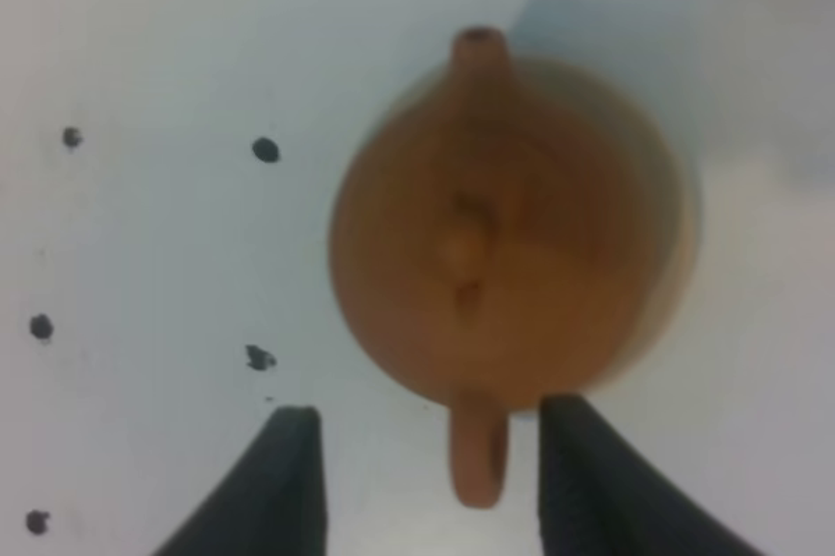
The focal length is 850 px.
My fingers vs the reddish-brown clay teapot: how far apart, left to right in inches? 1.0 in right
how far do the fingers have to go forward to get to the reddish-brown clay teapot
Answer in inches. 3.7 in
